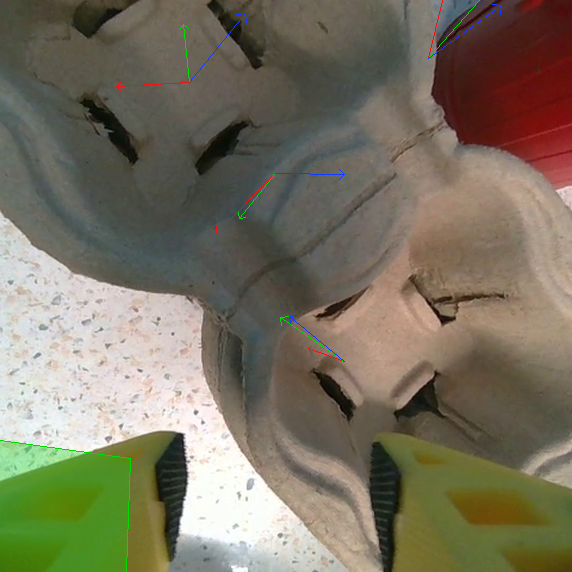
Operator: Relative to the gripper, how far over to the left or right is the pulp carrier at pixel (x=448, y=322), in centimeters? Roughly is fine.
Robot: Right: 6 cm.
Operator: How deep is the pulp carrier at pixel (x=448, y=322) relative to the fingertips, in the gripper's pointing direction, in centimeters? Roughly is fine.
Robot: 7 cm.
